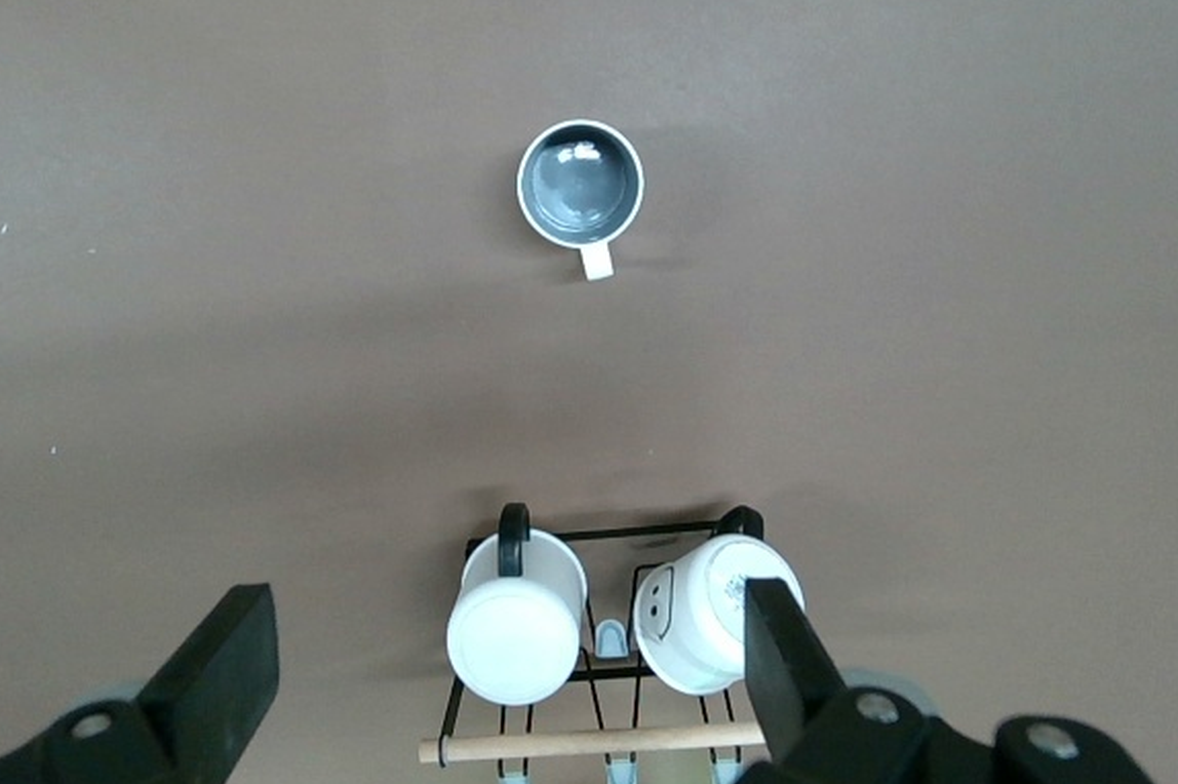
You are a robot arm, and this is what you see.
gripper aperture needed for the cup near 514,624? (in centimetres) 7.9
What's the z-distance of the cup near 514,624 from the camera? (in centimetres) 49.9
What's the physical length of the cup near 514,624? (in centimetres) 11.6
